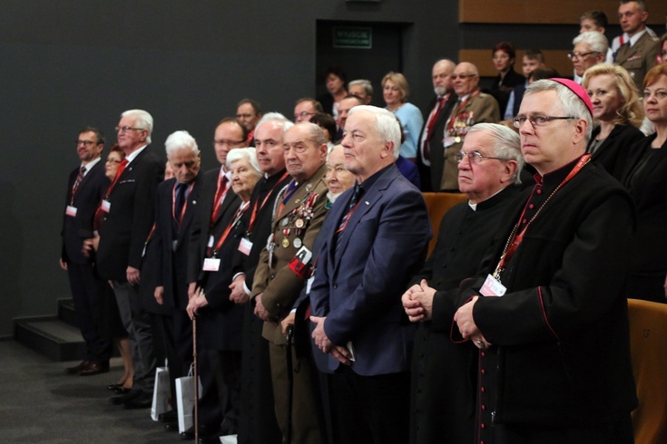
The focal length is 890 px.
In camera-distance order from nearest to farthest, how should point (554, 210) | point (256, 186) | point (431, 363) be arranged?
point (554, 210) < point (431, 363) < point (256, 186)

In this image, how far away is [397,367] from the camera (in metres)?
3.13

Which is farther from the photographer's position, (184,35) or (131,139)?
(184,35)

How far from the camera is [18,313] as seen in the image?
8331 mm

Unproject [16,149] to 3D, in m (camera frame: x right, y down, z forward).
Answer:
(-2.93, -0.67, 8.25)

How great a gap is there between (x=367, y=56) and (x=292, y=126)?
18.7 ft

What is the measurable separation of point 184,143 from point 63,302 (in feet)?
12.5

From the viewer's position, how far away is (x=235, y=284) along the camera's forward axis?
171 inches

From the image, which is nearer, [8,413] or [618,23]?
[8,413]

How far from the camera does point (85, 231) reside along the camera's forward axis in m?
6.74

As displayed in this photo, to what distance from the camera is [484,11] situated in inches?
368

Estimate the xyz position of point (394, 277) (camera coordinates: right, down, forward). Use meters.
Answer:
(0.21, 0.20, 3.14)

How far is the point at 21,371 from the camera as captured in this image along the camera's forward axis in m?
6.83

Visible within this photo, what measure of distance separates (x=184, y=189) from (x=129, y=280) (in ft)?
2.80

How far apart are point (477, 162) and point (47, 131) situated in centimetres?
628

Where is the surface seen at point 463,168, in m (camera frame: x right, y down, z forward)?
(0.43, -0.18, 2.97)

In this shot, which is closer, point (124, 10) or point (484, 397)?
point (484, 397)

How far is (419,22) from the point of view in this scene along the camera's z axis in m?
9.34

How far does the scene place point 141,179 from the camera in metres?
5.97

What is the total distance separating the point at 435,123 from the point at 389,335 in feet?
12.7

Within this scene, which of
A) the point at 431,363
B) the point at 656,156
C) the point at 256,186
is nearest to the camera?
the point at 431,363

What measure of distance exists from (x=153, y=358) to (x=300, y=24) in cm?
435

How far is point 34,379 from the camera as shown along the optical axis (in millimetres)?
6540
